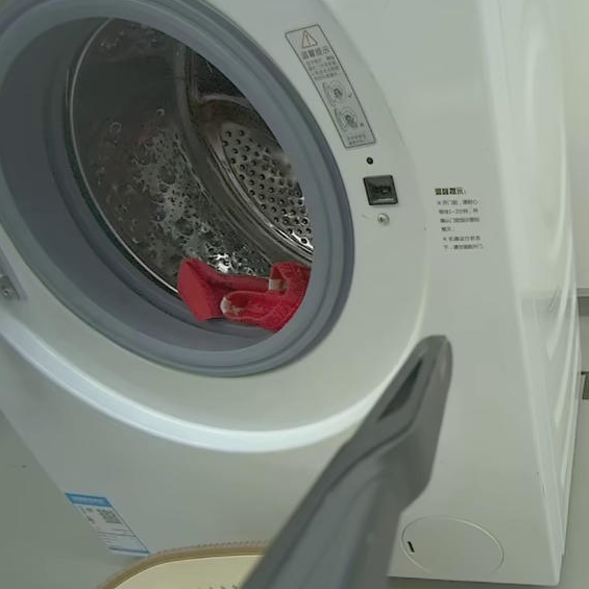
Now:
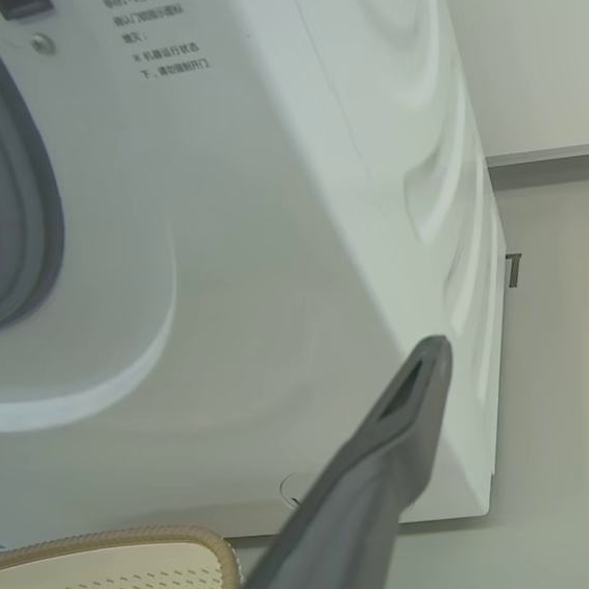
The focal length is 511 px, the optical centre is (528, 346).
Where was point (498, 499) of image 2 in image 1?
[567, 577]
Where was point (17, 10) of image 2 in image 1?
[377, 201]
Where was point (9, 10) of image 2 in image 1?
[373, 200]
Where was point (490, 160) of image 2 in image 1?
[575, 291]
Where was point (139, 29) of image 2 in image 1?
[451, 226]
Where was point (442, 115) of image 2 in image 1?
[562, 263]
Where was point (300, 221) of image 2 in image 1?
[501, 337]
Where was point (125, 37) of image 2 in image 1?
[443, 228]
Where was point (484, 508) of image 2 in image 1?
[555, 579]
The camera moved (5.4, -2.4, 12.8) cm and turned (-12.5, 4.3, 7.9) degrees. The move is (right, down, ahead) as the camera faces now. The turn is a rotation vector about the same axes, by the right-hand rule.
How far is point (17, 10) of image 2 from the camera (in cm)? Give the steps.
Same point in image 1: (377, 201)
Lens distortion: too large to triangulate
Estimated depth ≈ 19.2 cm
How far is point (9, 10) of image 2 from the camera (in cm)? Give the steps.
Same point in image 1: (373, 200)
Lens distortion: too large to triangulate
Estimated depth ≈ 19.2 cm
